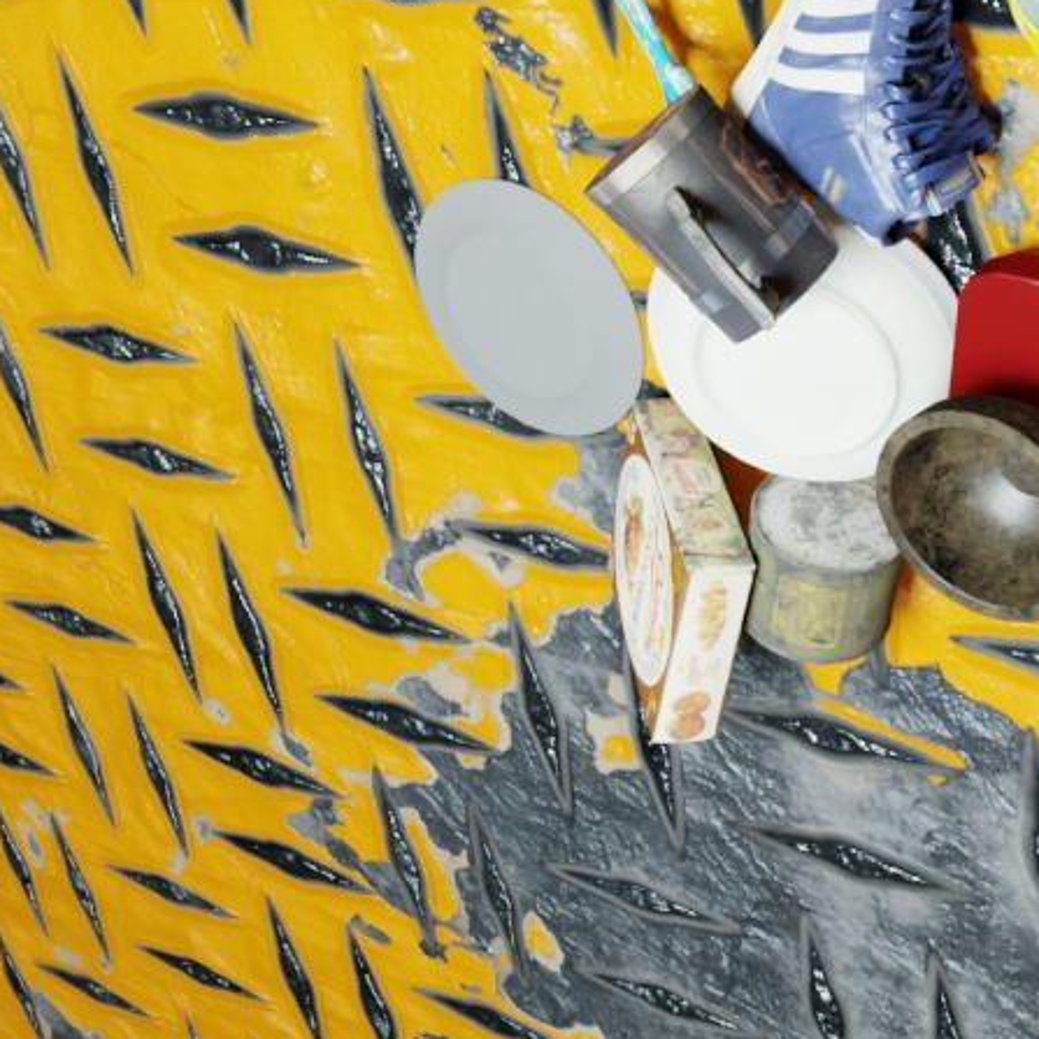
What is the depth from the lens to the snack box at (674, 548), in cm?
125.6
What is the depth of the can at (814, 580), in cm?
120.7
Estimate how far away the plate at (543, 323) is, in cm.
132.0
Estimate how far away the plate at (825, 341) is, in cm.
115.0
